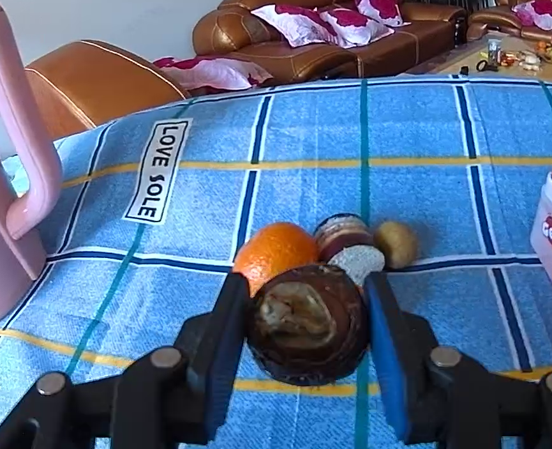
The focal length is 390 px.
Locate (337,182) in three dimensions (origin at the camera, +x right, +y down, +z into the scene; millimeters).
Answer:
(41, -28, 259)

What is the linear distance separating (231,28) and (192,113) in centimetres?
205.2

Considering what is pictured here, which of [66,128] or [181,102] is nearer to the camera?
[181,102]

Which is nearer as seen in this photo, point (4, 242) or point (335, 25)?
point (4, 242)

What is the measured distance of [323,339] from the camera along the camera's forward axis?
0.101 metres

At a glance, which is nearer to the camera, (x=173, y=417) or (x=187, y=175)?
(x=173, y=417)

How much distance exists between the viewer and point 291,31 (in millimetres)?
1959

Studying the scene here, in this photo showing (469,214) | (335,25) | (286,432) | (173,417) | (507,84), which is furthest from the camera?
(335,25)

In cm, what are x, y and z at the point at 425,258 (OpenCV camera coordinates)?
(8.7, 2.1, 21.8)

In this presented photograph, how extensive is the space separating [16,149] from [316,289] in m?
0.213

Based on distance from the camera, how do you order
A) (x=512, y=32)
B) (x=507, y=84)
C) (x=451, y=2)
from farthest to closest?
(x=451, y=2), (x=512, y=32), (x=507, y=84)

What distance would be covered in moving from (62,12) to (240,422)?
2.212 meters

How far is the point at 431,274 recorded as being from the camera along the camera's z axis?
0.207 m

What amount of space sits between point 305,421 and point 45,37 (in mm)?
2196

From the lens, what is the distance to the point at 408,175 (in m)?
0.252

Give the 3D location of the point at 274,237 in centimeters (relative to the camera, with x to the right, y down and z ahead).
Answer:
(-0.1, 0.7, 20.0)

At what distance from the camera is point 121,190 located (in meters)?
0.296

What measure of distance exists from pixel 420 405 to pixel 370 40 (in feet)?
8.019

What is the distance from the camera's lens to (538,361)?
147 millimetres

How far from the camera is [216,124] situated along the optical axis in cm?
30.3

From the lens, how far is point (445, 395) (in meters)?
0.070

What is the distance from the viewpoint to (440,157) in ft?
0.826

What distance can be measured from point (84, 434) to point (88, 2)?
7.498 ft
